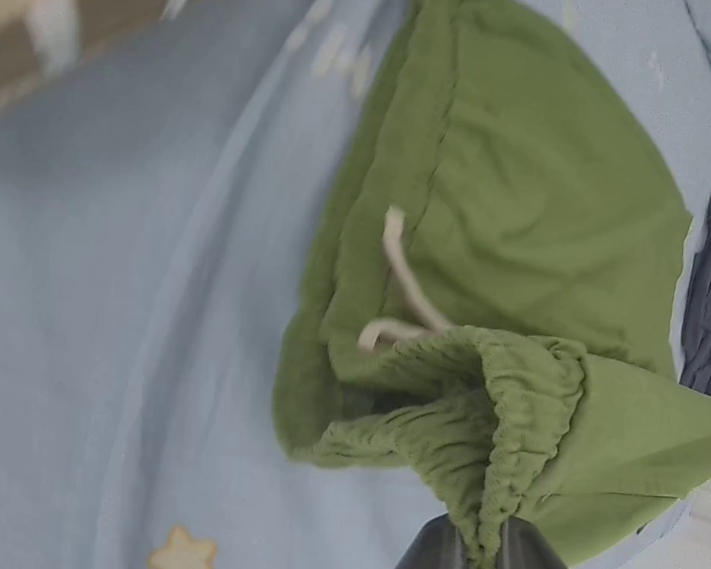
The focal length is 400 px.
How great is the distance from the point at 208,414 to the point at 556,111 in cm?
25.8

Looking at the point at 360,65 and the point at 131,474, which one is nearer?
the point at 131,474

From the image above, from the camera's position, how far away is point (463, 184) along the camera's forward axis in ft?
0.60

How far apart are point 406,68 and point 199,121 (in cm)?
9.4

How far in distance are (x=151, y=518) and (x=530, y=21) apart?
33.7 centimetres

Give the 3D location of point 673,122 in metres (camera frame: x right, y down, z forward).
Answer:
(0.396, -0.227, 0.384)

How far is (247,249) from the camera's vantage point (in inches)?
6.71

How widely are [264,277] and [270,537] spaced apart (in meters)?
0.13

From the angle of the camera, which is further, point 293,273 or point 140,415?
point 293,273

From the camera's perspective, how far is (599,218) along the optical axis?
235 mm

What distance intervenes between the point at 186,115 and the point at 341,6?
8.7cm

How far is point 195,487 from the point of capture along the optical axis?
166 millimetres

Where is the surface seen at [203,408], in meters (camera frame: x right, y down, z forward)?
(-0.067, 0.051, 0.168)

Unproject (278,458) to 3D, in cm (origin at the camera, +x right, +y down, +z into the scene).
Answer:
(-4.0, 8.2, 18.5)

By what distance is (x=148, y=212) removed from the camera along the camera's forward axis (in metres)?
0.15

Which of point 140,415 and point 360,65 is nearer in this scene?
point 140,415

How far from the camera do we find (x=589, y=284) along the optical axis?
23.1cm

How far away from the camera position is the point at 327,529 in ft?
0.65

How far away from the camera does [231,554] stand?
0.17 m

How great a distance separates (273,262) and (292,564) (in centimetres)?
15.7

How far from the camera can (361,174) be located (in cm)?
17.6
